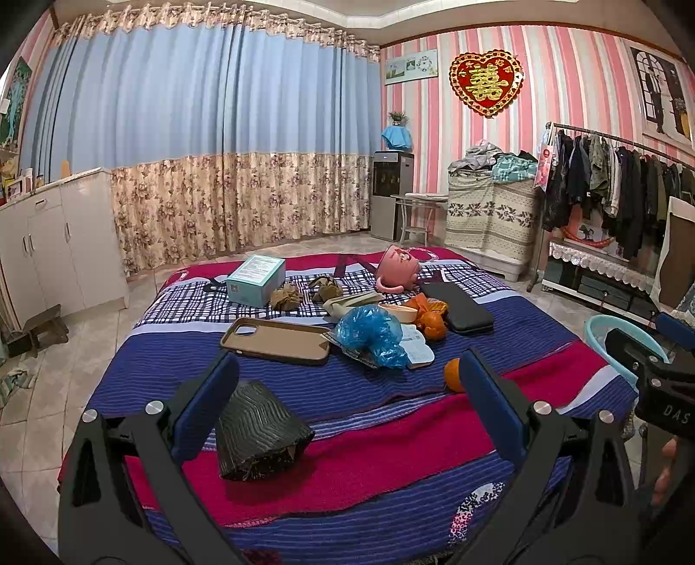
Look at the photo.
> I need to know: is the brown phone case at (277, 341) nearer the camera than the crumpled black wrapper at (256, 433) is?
no
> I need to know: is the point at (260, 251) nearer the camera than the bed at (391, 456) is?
no
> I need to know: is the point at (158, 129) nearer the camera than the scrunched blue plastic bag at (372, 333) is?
no
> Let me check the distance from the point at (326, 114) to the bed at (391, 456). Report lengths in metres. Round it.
Estimated: 3.06 m.
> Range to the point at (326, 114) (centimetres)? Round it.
The depth is 256 cm.
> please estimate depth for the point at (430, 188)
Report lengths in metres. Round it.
Approximately 2.85 m.
